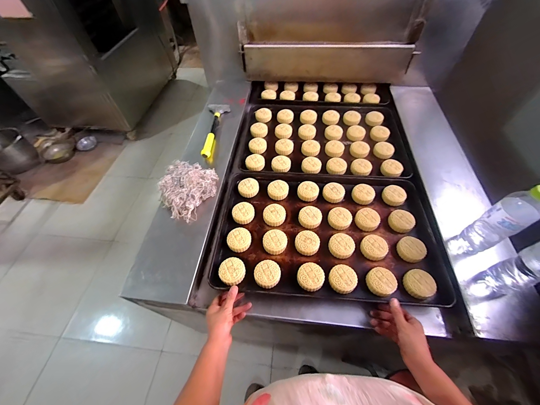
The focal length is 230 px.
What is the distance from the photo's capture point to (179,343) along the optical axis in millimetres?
1289

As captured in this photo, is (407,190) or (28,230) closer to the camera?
(407,190)

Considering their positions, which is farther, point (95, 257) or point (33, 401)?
point (95, 257)

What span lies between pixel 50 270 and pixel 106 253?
13.60 inches

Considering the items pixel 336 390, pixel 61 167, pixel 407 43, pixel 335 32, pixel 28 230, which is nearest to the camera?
pixel 336 390

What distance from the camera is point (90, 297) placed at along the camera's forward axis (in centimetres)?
146.3

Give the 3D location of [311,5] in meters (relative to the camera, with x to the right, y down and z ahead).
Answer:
(0.157, -0.740, 0.876)

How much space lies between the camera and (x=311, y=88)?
1104mm

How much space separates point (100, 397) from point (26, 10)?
7.541 feet

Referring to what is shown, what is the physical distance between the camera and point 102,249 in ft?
5.298

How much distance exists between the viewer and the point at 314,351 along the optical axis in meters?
1.216

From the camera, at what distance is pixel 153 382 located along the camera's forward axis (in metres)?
1.208

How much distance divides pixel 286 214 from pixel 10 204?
2.357 metres

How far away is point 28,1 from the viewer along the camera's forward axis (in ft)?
4.644

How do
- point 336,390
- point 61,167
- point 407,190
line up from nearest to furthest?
point 336,390
point 407,190
point 61,167

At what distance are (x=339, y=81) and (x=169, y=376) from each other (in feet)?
5.624

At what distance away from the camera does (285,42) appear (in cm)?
98.4

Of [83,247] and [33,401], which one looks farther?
[83,247]

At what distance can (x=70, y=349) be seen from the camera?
4.138 feet

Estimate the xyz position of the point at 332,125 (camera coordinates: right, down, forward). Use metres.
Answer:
(0.250, -0.305, 0.925)

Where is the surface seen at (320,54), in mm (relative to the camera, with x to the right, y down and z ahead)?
(218, -646, 1015)

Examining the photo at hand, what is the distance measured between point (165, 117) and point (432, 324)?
2.675m

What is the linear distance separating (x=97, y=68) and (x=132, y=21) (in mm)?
651
